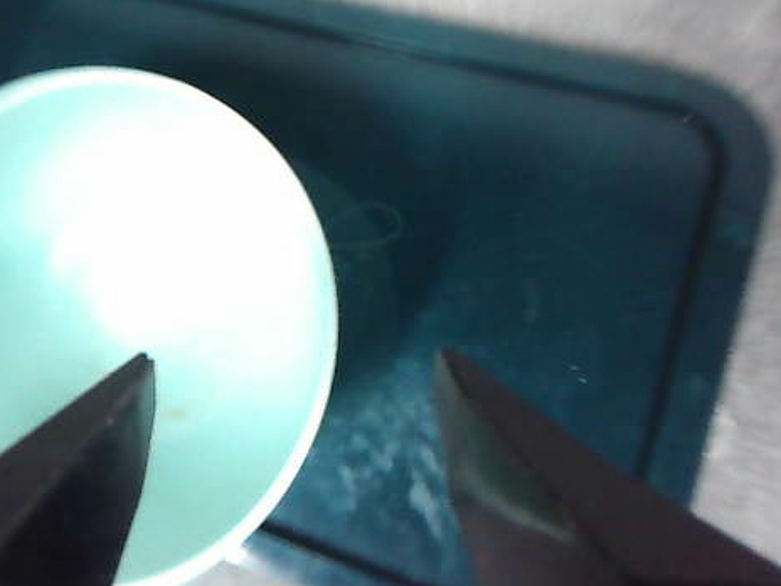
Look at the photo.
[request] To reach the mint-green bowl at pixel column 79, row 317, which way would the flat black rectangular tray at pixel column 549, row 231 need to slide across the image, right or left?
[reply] left
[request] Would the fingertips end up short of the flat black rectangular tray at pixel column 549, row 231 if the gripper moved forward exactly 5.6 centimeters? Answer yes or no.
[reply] yes
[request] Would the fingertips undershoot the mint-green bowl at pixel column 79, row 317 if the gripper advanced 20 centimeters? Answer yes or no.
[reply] no
